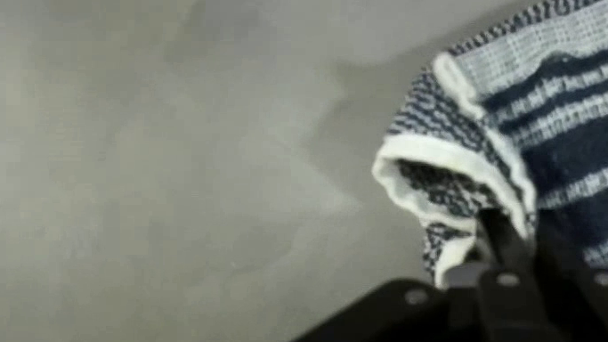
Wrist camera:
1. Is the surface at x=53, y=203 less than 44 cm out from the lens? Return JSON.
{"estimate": true}
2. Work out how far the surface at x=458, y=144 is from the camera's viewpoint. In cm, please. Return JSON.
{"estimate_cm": 16.9}
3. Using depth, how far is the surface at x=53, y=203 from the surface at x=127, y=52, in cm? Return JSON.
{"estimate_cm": 5.0}
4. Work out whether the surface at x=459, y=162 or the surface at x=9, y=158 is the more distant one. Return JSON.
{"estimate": "surface at x=9, y=158"}
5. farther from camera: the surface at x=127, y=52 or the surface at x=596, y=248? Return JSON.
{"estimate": "surface at x=127, y=52"}
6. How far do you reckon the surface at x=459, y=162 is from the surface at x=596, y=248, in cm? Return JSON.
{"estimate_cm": 4.9}
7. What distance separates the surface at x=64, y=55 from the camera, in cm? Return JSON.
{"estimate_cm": 21.0}
